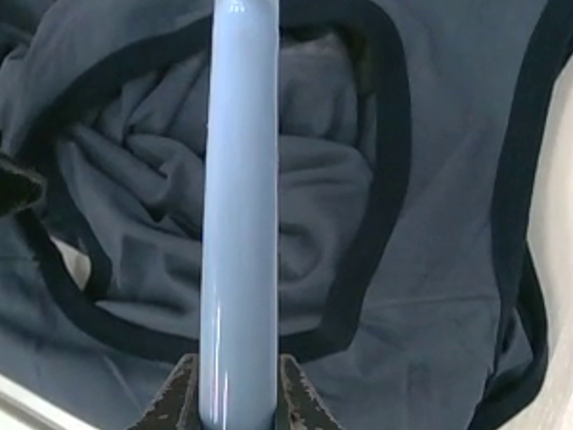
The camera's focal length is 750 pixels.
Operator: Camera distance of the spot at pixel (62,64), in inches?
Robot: Approximately 14.4 in
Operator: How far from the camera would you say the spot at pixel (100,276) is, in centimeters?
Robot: Approximately 41.8 cm
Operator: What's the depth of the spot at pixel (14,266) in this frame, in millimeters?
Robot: Approximately 394 mm
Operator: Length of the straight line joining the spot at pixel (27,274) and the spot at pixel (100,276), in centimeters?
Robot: Approximately 4.0 cm
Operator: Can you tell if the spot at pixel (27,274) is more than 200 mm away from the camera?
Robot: Yes
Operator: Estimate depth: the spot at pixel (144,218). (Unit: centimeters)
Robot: Approximately 35.4 cm
